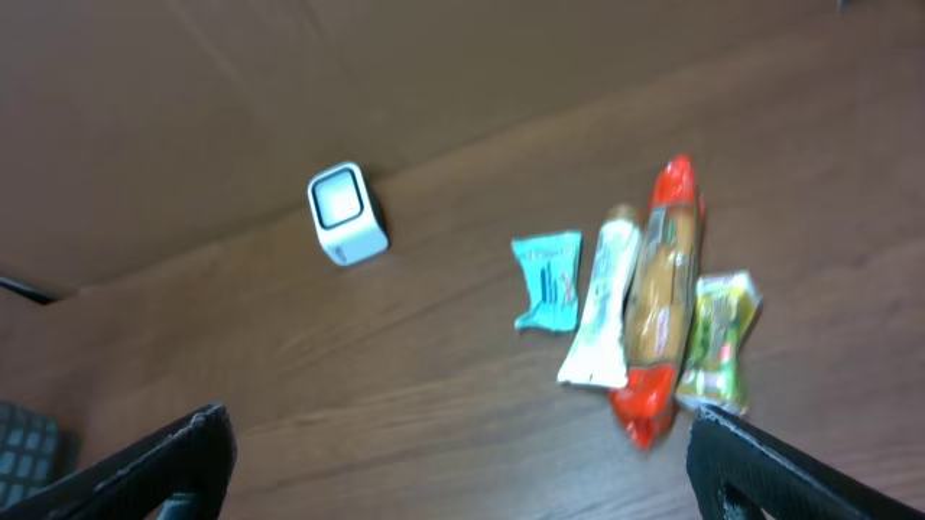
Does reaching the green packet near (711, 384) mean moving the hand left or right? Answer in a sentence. It's right for the green packet near (711, 384).
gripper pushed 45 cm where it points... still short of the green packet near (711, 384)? No
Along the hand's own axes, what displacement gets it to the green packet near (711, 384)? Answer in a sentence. It's 21.8 cm to the right, 19.7 cm down and 25.2 cm forward.
